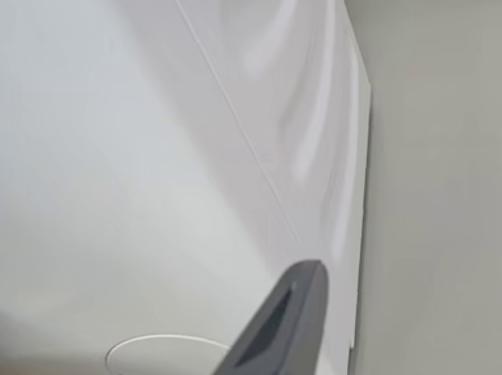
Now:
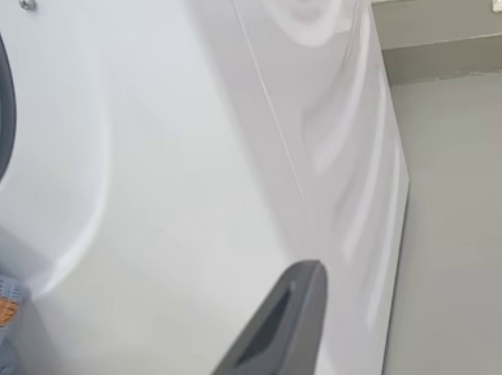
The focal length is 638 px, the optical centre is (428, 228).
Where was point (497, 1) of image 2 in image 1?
out of view
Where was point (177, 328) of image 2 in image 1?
[99, 283]
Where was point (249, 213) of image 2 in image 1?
[158, 133]
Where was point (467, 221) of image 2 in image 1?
[439, 130]
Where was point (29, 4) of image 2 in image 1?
out of view
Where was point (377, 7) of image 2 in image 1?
out of view
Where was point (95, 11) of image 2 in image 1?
out of view
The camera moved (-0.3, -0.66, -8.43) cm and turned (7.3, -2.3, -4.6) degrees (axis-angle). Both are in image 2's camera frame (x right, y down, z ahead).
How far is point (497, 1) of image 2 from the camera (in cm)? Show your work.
In image 1: out of view, so can't triangulate
Estimated depth ≈ 121.6 cm
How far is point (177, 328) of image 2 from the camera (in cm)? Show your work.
In image 1: (99, 283)
Lens distortion: small
Corrected for the turn = (99, 283) rotated by (-7.3, 2.3, 4.6) degrees = (119, 339)
Parallax in x = 119 - 177 = -58 px
Pixels from centre = 119 - 428 = -309 px
Depth = (focal length · move right - pixels from centre · move ahead) / parallax = (638 · (-0.3) - (-309) · (-8.43)) / (-58) = (-191.4 - 2604.87) / (-58) = -2796.27 / (-58) = 48.2 cm
